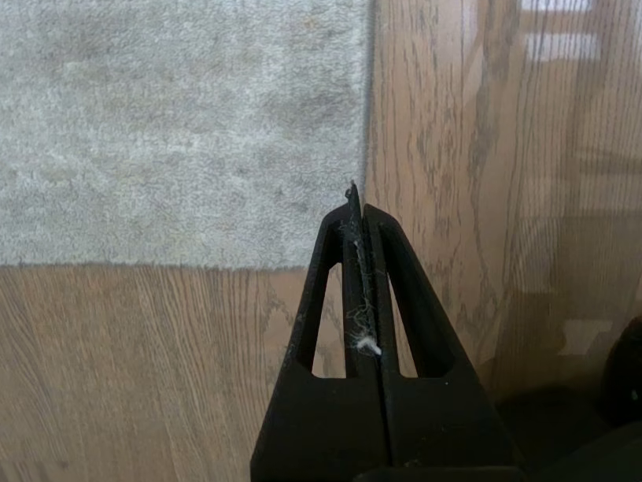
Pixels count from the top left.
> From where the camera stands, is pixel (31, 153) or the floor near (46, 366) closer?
Pixel (31, 153).
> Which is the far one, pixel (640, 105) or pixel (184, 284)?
Pixel (184, 284).
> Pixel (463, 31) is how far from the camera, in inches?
16.6 in.
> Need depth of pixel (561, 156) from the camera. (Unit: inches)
18.3 in.
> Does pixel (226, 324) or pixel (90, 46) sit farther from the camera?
Pixel (226, 324).
